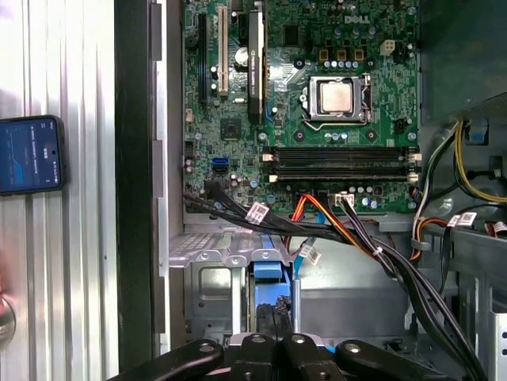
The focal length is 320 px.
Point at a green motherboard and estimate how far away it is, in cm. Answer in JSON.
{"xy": [302, 86], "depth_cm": 32.5}
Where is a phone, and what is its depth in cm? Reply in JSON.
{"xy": [32, 166], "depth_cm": 32.6}
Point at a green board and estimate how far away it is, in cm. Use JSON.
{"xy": [367, 23], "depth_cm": 32.4}
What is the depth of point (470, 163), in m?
0.338
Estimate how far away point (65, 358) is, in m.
0.344
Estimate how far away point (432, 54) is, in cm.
31.4
